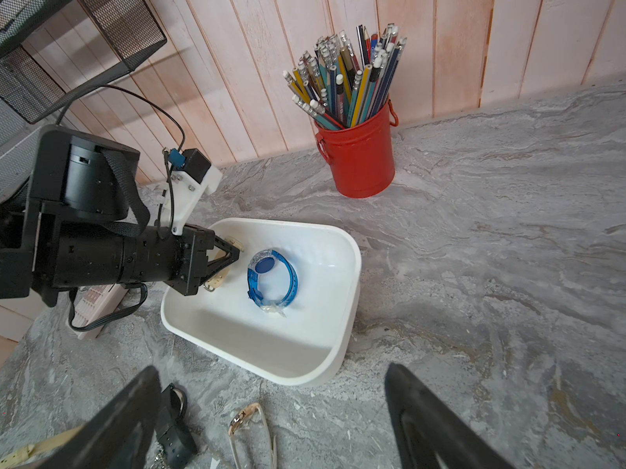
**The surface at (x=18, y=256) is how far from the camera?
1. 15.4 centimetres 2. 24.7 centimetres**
1.

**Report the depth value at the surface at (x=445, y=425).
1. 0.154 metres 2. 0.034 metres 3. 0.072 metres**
3.

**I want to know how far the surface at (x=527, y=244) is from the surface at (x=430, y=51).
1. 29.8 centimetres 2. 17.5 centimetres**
1.

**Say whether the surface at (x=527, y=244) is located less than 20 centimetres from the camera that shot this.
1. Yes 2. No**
2.

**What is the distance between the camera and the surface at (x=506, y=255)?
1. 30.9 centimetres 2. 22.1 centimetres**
1.

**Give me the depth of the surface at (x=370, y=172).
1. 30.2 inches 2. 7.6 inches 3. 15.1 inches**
3.

